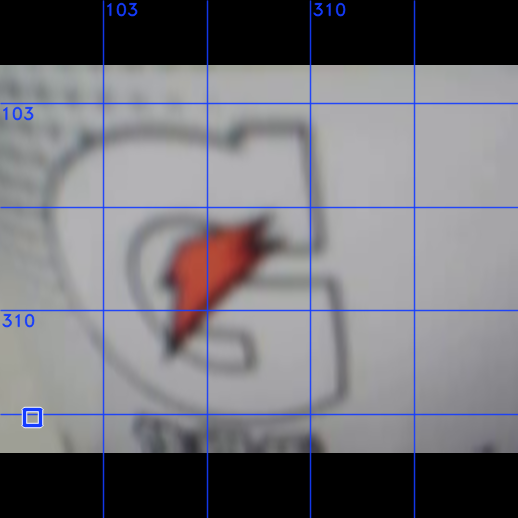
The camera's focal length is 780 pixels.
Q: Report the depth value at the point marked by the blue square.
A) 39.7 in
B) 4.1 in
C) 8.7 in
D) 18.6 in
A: C
